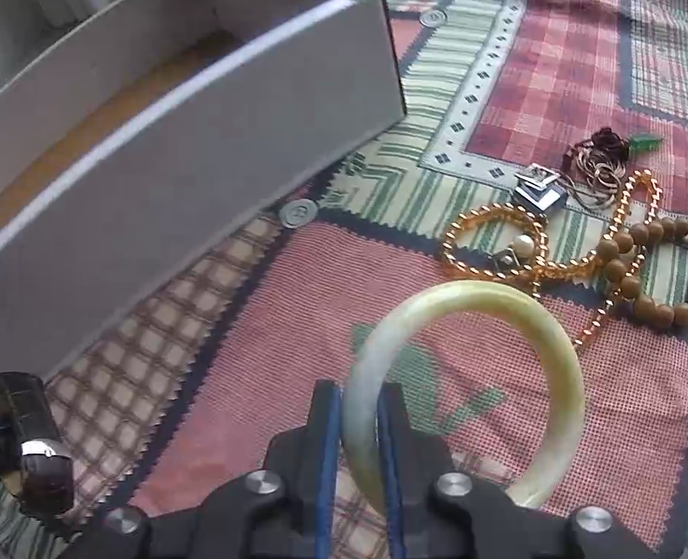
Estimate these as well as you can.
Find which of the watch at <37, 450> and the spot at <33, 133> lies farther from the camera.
The spot at <33, 133> is further.
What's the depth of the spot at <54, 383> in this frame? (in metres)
It's 0.244 metres away.
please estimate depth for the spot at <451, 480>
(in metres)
Looks like 0.077 metres.
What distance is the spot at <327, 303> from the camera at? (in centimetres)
Close to 23.9 centimetres.
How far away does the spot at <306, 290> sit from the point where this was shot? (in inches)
About 9.7 inches from the camera.
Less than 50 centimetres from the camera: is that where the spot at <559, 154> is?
Yep.
